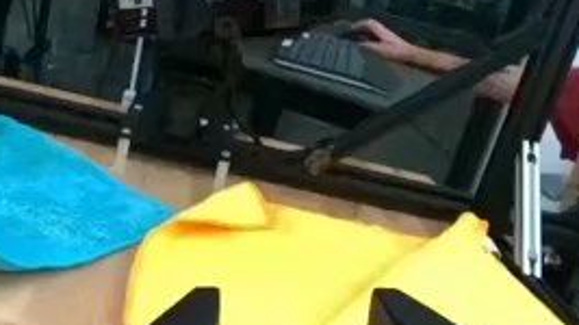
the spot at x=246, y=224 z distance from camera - 60.6 cm.
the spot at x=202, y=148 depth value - 75.4 cm.
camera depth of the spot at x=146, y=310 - 43.5 cm.
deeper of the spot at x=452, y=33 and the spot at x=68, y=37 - The spot at x=452, y=33.
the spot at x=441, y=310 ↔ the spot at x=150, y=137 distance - 35.6 cm.
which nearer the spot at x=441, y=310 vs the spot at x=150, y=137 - The spot at x=441, y=310.
